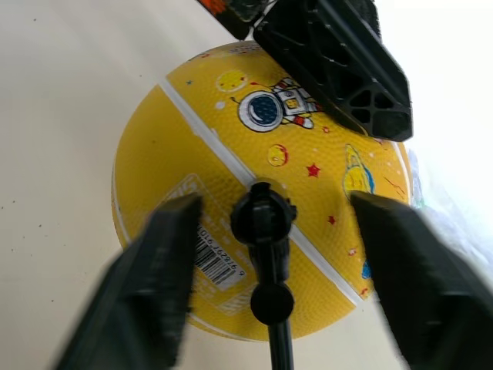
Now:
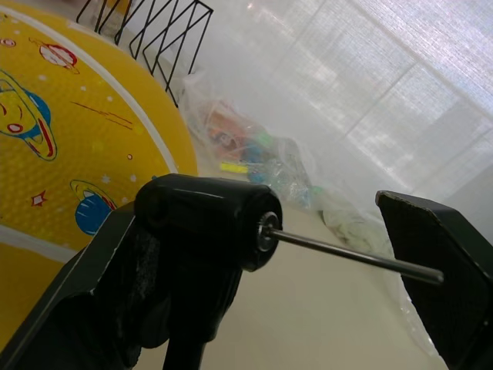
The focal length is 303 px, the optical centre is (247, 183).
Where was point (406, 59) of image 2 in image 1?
out of view
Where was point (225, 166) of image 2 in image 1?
hidden
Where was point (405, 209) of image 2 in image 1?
on the gripper
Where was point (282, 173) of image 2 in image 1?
hidden
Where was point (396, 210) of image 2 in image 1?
on the gripper
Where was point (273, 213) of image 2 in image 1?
on the gripper
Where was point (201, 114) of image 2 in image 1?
hidden
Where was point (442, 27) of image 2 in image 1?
out of view
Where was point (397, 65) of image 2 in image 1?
out of view
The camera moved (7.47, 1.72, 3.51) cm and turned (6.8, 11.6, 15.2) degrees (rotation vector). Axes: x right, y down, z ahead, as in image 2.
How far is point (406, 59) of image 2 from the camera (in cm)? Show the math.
Same point in image 1: out of view, so can't triangulate
Depth: about 61.5 cm
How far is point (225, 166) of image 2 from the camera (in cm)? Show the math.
Same point in image 1: hidden, so can't triangulate
Depth: about 50.6 cm
